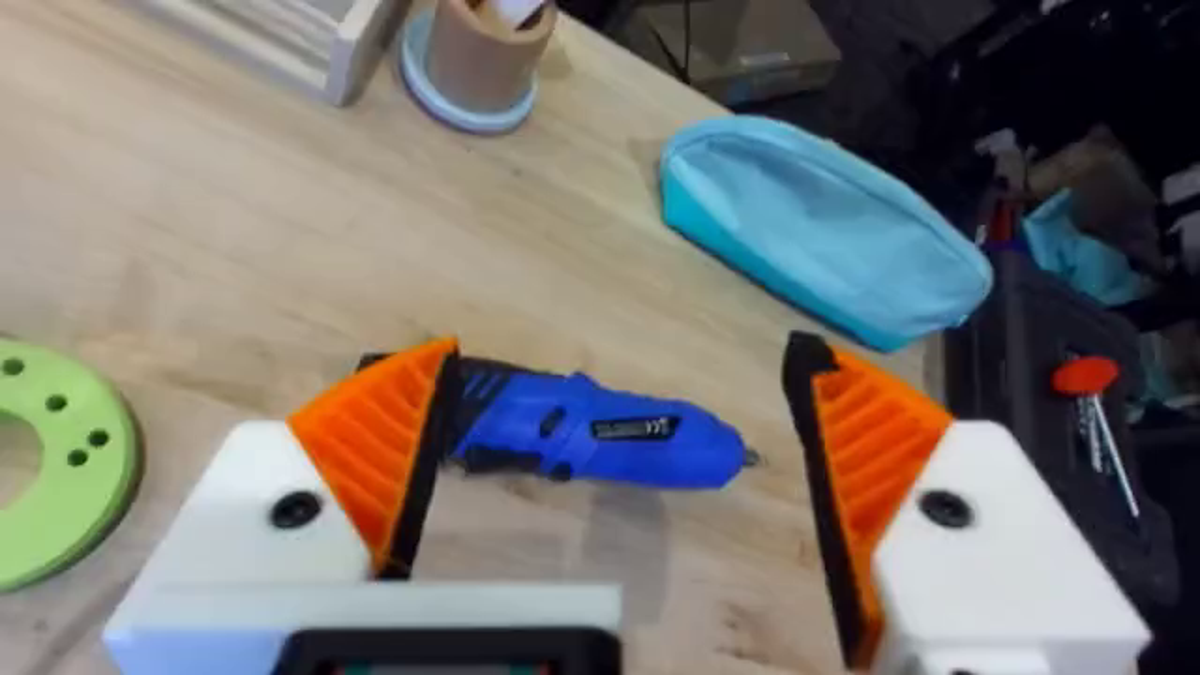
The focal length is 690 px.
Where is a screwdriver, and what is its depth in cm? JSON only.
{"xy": [1084, 375], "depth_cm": 46.3}
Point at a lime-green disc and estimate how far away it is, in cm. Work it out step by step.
Position in the image: (57, 394)
Edges: (70, 359), (70, 563)
Size in the image = 563 - 359 = 204 px
Actual size ≈ 7.3 cm
Distance from the camera = focal length · actual size / size in the image = 690 · 7.3 / 204 = 24.7 cm
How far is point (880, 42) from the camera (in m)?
2.34
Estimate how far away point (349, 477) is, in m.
0.13
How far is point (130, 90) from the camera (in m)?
0.31
